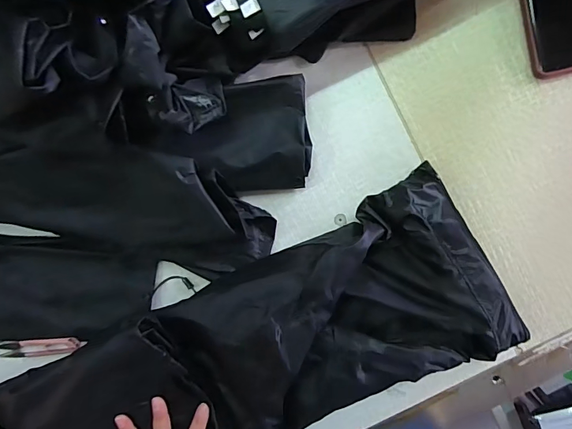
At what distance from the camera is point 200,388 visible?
44.9 centimetres

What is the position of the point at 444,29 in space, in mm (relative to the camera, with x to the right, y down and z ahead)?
(178, -202, 442)

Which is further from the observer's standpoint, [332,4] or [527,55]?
[527,55]

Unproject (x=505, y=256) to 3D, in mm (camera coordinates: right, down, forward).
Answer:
(261, 49, 437)

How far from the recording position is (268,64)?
462 mm

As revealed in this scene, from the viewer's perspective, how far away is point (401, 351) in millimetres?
399

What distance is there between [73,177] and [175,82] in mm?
139

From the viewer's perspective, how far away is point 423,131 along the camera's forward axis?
444 mm

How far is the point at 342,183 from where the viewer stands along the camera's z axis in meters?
0.453

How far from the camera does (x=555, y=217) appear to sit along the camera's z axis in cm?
43.4

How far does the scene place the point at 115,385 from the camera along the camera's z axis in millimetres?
432

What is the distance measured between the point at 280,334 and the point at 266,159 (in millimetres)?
182

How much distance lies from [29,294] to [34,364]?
0.086 m

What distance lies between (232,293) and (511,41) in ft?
1.337

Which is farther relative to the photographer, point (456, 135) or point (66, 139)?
point (456, 135)

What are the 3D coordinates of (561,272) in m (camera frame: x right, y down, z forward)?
(0.330, 0.069, 0.432)

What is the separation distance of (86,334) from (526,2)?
626mm

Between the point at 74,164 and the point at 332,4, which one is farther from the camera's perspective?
the point at 74,164

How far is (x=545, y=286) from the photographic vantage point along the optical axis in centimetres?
43.3

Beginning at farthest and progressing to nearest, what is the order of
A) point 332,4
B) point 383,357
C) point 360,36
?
point 360,36, point 383,357, point 332,4

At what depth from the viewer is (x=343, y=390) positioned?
16.62 inches

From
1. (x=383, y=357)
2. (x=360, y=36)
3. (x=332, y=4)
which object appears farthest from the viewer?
(x=360, y=36)

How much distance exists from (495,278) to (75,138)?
438 millimetres
